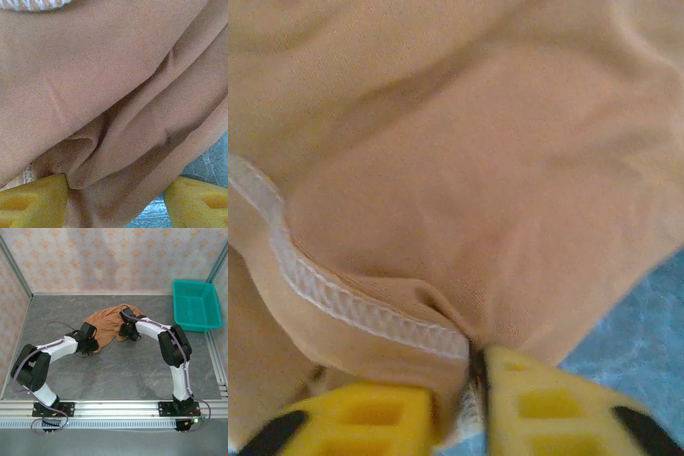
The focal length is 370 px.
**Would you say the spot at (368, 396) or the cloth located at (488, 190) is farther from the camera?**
the cloth located at (488, 190)

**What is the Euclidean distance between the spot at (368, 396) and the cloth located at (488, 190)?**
60 mm

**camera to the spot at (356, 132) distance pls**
91 mm

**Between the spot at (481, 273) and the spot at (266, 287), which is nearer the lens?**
the spot at (266, 287)

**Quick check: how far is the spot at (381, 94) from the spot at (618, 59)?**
76 mm

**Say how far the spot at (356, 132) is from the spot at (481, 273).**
49 mm

